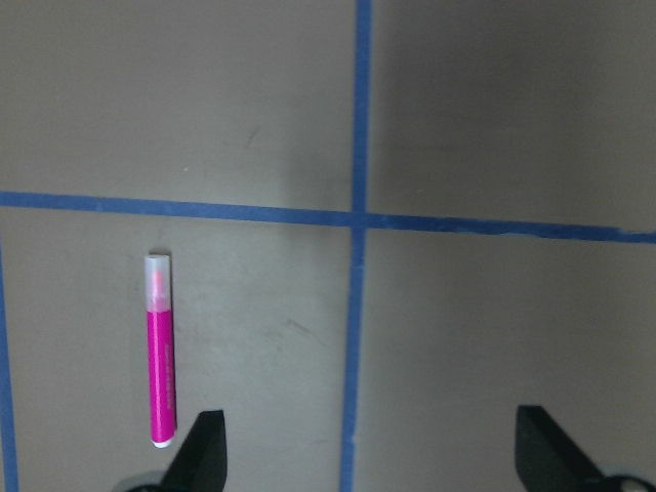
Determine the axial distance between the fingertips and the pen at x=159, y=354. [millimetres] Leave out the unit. 139
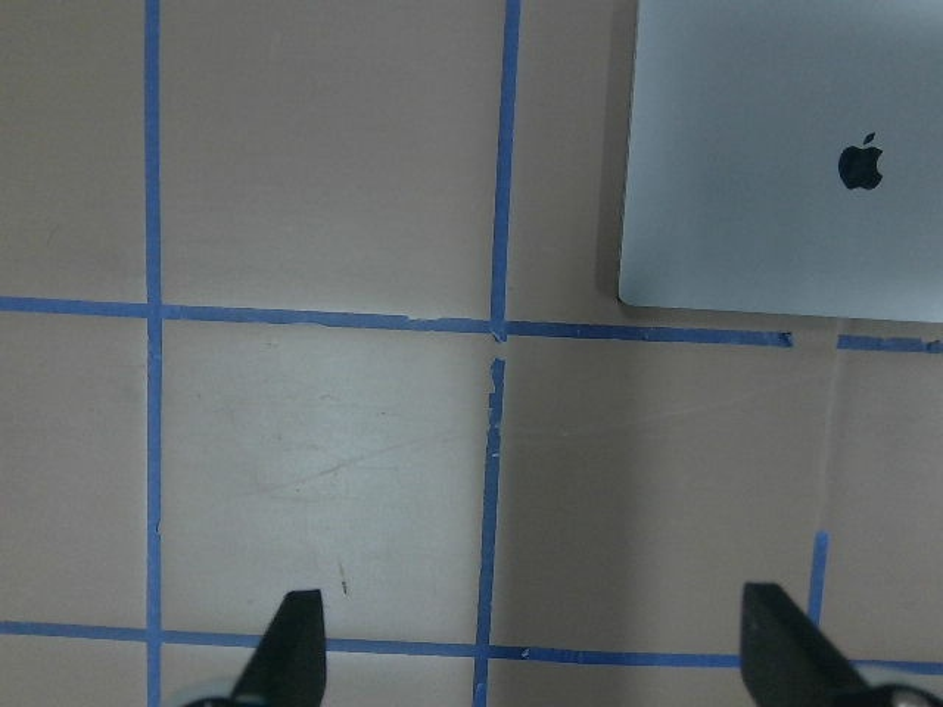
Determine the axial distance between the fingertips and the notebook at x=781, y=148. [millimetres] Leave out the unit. 309
